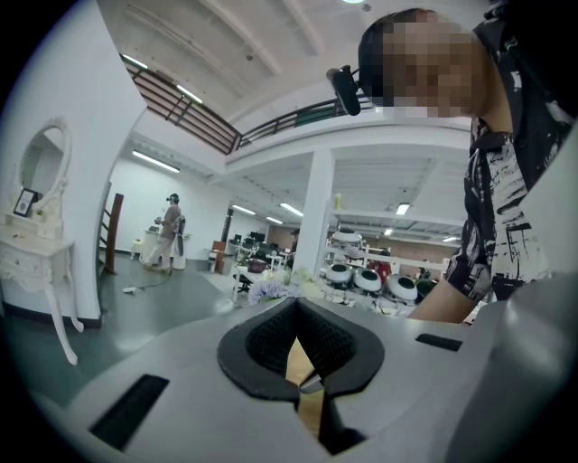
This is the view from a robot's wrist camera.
The camera sees the surface at x=312, y=231 at a depth of 168cm.
The Euclidean distance from the surface at x=392, y=187 to the surface at x=312, y=231 measures 246cm.
Along the camera's viewing axis, the surface at x=200, y=133 is 254cm out.
As the crow flies, the surface at x=339, y=121 to the surface at x=372, y=299 is 235cm.
The depth of the surface at x=392, y=187 is 263cm.
The camera sees the surface at x=302, y=109 at a depth of 239cm.
Relative to the surface at x=372, y=299, the surface at x=339, y=121 is further back by 32cm.
